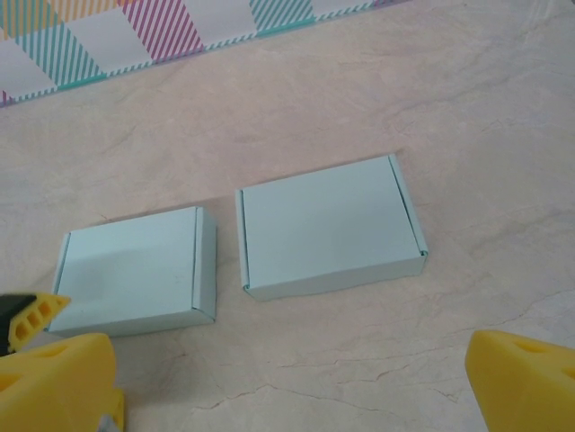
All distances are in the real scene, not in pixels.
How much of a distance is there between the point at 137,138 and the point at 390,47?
352 mm

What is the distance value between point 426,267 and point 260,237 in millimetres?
150

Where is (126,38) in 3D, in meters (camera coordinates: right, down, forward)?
(-0.237, -0.270, 0.528)

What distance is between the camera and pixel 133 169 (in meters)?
0.446

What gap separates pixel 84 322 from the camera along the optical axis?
12.23 inches

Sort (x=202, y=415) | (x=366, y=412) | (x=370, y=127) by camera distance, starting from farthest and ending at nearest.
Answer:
(x=370, y=127)
(x=202, y=415)
(x=366, y=412)

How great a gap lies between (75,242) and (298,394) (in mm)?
262

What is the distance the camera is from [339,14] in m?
0.521

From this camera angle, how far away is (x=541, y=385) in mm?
67

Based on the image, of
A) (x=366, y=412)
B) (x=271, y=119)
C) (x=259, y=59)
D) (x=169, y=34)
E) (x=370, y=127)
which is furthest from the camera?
(x=169, y=34)

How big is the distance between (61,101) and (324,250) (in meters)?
0.506

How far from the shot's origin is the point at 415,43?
443 millimetres

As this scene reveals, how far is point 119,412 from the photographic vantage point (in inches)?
11.81

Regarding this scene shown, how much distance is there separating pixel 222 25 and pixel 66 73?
269mm

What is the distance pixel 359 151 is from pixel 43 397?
358mm

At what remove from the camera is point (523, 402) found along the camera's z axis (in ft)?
0.237

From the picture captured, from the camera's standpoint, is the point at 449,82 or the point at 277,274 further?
the point at 449,82

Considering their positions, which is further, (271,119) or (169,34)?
(169,34)

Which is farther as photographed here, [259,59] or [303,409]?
[259,59]

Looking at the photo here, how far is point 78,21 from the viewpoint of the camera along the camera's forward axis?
500mm

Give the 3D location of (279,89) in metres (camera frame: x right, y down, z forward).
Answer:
(-0.004, -0.165, 0.456)

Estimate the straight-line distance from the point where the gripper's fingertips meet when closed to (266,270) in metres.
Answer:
0.206

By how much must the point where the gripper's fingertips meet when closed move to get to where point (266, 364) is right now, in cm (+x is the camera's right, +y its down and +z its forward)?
(-1.6, 9.1, 21.1)

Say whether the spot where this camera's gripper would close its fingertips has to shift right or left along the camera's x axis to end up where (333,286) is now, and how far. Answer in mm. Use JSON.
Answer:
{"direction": "right", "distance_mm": 43}

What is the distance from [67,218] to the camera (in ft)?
1.418

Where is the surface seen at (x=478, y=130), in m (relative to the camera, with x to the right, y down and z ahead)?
(0.203, -0.091, 0.365)

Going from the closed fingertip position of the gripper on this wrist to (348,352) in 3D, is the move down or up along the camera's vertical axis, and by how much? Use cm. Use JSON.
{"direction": "down", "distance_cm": 7.8}
